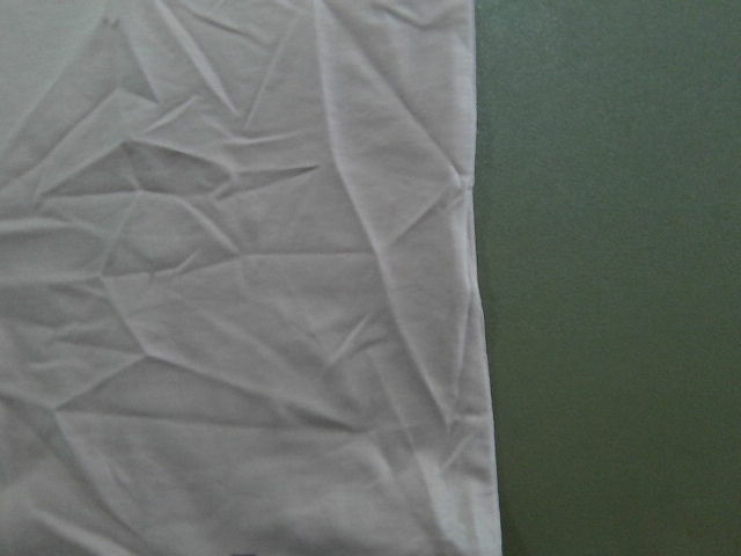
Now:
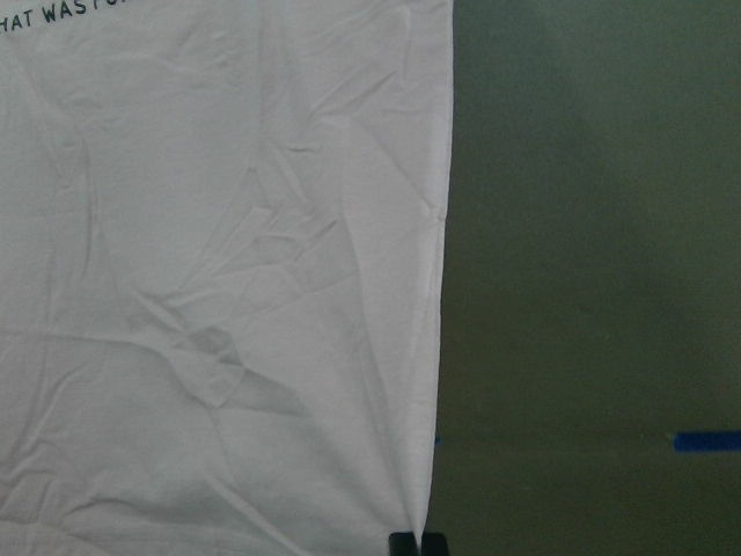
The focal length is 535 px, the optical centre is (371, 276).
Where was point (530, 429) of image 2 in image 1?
out of view
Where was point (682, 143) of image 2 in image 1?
out of view
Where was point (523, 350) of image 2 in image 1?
out of view
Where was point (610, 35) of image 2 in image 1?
out of view
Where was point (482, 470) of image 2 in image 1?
out of view
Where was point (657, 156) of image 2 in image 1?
out of view
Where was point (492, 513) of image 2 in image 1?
out of view
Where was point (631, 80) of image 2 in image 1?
out of view
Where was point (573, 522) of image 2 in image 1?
out of view
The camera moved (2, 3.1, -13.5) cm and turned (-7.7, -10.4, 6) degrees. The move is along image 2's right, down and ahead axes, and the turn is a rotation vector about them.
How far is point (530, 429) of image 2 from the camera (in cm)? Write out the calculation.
Same point in image 1: out of view, so can't triangulate
Estimated depth ≈ 28.5 cm
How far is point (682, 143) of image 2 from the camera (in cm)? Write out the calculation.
Same point in image 1: out of view, so can't triangulate
Estimated depth ≈ 26.3 cm
